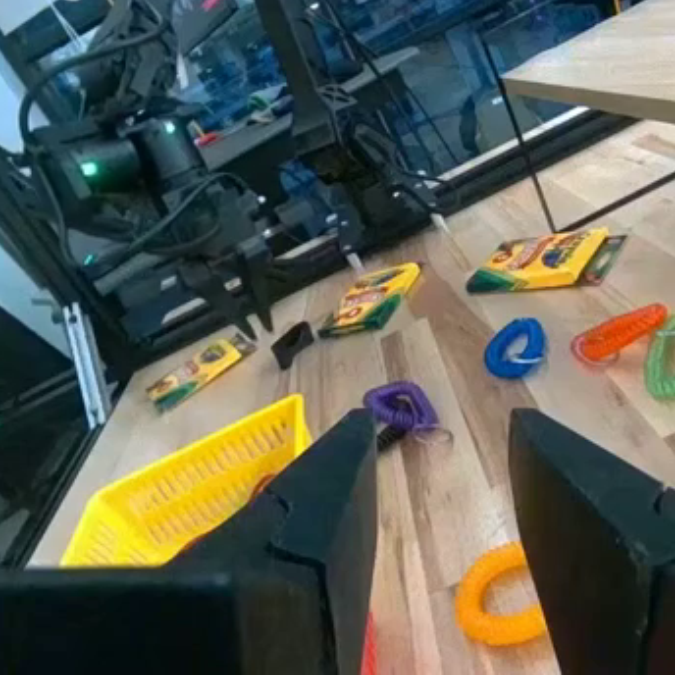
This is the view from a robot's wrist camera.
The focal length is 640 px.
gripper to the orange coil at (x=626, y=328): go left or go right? right
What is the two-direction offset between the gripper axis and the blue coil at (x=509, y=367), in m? 0.058 right / 0.113 down
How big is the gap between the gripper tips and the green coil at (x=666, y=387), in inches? 10.0
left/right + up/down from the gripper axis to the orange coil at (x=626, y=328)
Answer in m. 0.124 right / 0.080 down
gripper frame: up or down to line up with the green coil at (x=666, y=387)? down
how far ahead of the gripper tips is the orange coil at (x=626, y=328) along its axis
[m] 0.258
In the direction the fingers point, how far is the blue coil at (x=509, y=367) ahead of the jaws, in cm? 27.5
